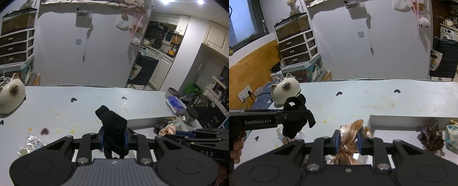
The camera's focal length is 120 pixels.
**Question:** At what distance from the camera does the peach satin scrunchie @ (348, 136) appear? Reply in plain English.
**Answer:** I'd say 12.1 cm.

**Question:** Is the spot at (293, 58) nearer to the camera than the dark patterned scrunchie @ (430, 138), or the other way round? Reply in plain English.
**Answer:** The dark patterned scrunchie @ (430, 138).

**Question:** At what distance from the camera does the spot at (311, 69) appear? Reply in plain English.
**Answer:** It's roughly 111.9 cm from the lens.

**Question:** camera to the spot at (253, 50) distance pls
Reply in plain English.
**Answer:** It's about 95.8 cm away.

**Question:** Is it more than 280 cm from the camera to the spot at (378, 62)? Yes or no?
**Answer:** no

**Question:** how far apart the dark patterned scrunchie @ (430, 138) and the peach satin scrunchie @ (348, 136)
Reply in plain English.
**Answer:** It comes to 24.1 cm.

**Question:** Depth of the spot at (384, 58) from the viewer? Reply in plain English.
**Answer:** 108.8 cm or so.

